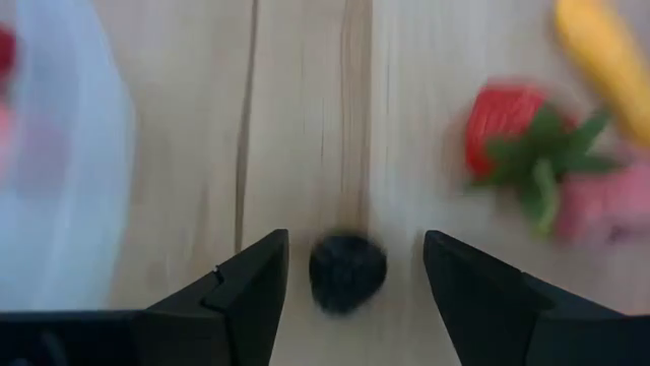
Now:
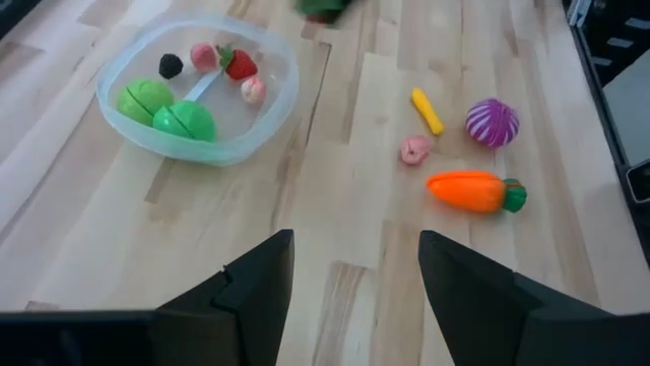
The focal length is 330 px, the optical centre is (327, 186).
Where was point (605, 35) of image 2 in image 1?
out of view
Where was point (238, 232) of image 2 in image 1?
out of view
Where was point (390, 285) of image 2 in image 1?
out of view
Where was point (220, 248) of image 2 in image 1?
out of view
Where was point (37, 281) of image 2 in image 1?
out of view
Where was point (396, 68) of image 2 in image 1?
out of view
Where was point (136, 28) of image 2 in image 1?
out of view
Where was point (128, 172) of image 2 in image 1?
out of view
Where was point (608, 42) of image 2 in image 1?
out of view
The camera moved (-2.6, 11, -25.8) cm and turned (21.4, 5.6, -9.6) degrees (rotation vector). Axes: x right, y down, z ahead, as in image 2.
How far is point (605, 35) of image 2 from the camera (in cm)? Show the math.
Match in image 1: out of view, so can't triangulate
Estimated depth ≈ 61.5 cm
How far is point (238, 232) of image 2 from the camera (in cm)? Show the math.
Match in image 1: out of view, so can't triangulate
Estimated depth ≈ 29.1 cm
